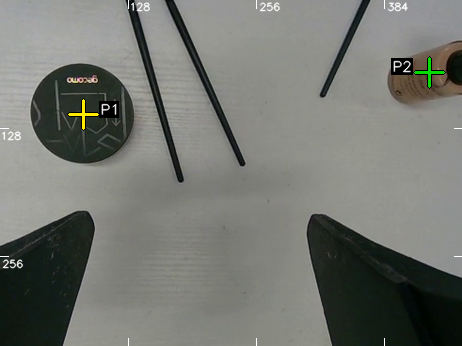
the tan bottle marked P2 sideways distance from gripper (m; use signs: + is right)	+0.152
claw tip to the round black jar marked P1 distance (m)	0.120
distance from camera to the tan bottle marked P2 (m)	0.249
